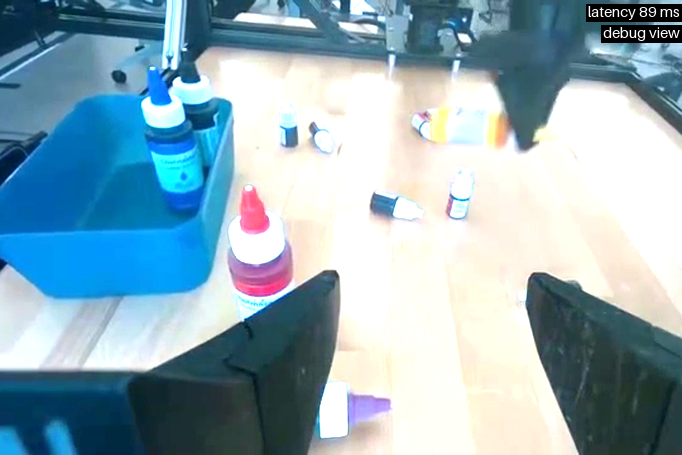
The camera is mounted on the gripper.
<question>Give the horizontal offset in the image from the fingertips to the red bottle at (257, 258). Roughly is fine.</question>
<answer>8 centimeters left</answer>
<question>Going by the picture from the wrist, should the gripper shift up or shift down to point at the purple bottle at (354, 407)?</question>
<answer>down</answer>
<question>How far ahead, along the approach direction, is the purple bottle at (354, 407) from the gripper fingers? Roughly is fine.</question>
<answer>7 centimeters</answer>
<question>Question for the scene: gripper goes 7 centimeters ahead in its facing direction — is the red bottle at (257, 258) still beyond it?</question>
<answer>yep</answer>
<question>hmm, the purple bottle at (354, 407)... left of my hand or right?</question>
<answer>left</answer>
